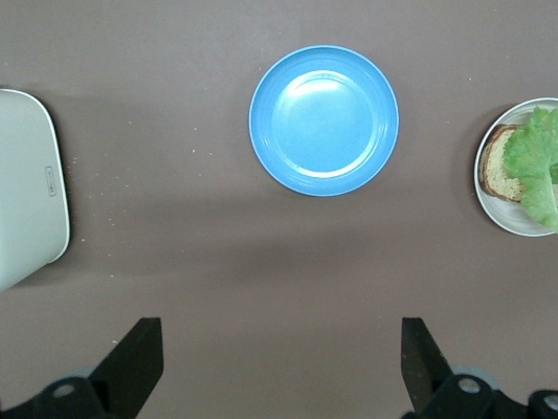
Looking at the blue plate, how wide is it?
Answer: 20.1 centimetres.
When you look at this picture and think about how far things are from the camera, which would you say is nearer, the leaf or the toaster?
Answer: The toaster.
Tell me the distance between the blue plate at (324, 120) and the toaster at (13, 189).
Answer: 37.1 centimetres.
